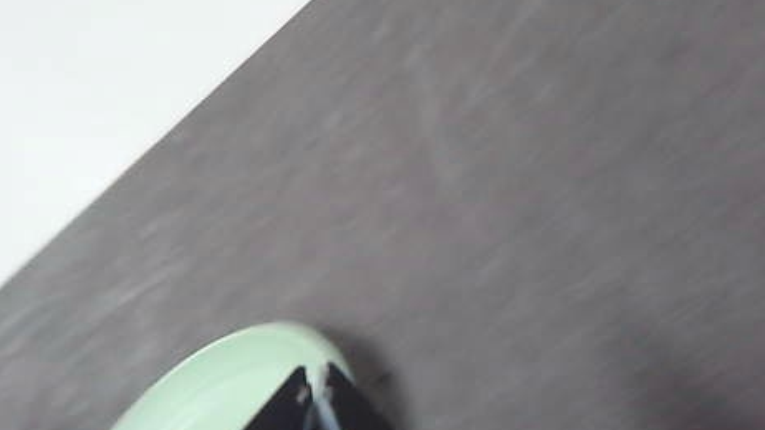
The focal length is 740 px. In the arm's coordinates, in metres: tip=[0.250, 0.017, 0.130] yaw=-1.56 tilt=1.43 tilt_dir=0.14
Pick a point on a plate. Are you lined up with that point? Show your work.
Plate: at (197, 425)
Going straight down, the gripper lands: below the image
Error right in the image ≈ -0.162 m
Error up in the image ≈ 0.168 m
Image right, in the arm's axes = (cos(yaw), sin(yaw)) = (cos(-1.56), sin(-1.56)) = (0.011, -1.000)
Image up, in the arm's axes = (-sin(yaw), cos(yaw)) = (1.000, 0.011)
Move = error right × image right + error up × image up = -0.162 × (0.011, -1.000) + 0.168 × (1.000, 0.011) = (0.166, 0.164) m
New position = tip + move = (0.250, 0.017) + (0.166, 0.164) = (0.416, 0.181) m
Distance to move = √(0.166² + 0.164²) = 0.233 m
Lined up (within 0.02 m)? 0.233 ≥ 0.02, so no
